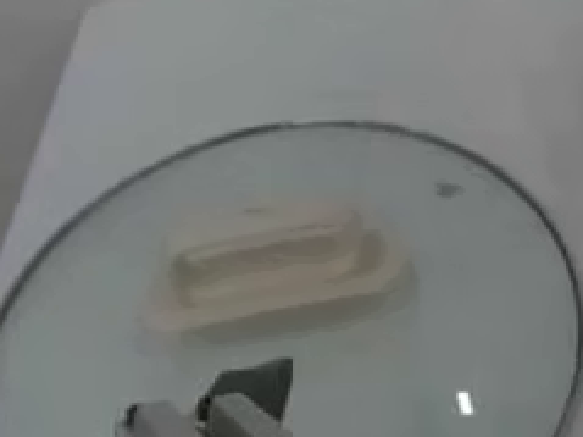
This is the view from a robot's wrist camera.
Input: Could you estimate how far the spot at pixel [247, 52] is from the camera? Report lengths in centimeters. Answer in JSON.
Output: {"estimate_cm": 55.6}
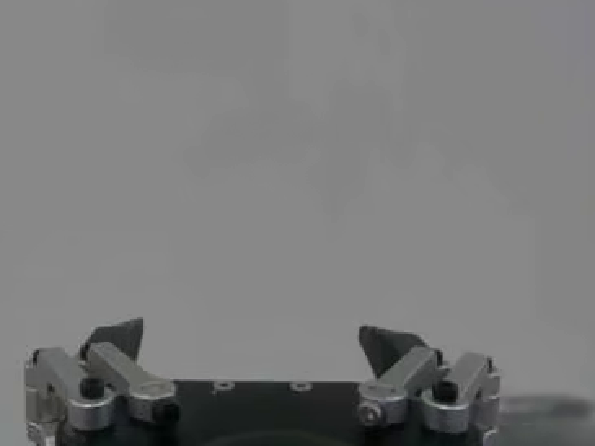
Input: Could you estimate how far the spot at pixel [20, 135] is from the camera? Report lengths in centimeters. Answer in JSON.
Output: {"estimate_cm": 48.6}
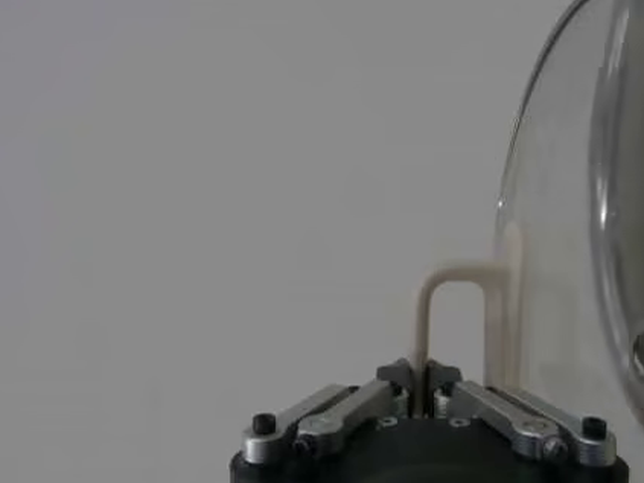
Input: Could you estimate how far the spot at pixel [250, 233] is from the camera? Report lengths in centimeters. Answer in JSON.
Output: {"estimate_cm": 55.0}
